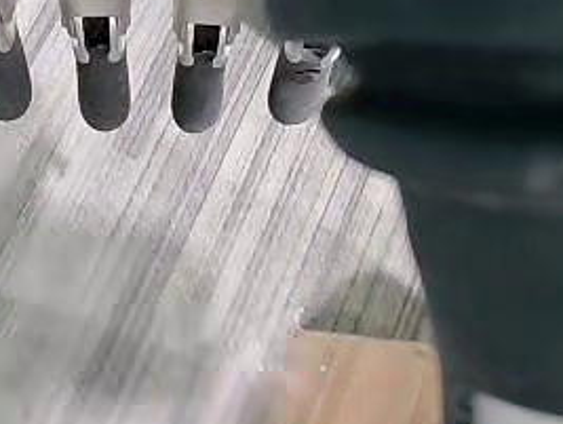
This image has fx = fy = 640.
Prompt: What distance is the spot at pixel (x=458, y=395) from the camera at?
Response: 0.085m

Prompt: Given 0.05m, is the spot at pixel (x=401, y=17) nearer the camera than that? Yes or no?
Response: no

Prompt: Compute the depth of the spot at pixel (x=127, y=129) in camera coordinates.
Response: 0.549m

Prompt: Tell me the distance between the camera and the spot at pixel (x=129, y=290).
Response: 0.542m

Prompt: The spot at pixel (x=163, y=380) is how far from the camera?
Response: 0.552m

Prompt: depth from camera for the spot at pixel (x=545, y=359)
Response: 0.072m

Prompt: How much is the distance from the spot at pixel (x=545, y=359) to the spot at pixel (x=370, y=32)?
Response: 0.038m

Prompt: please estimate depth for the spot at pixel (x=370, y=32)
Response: 0.068m

